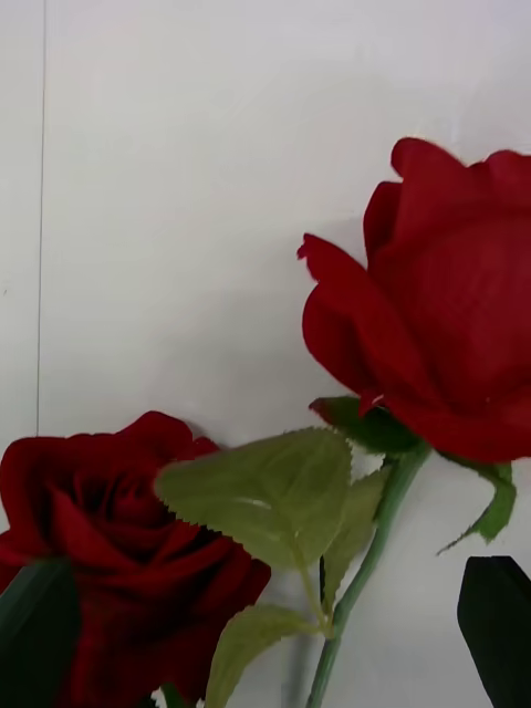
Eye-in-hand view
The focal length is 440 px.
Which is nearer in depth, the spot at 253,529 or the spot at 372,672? the spot at 253,529
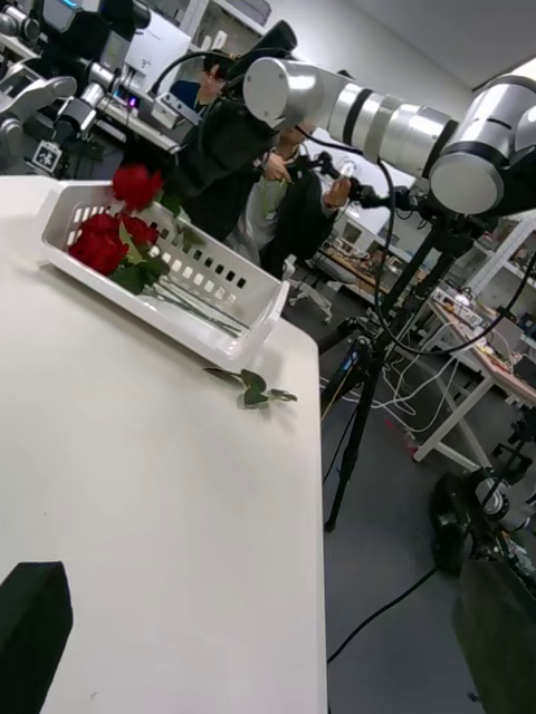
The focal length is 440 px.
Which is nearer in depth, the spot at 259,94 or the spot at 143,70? the spot at 259,94
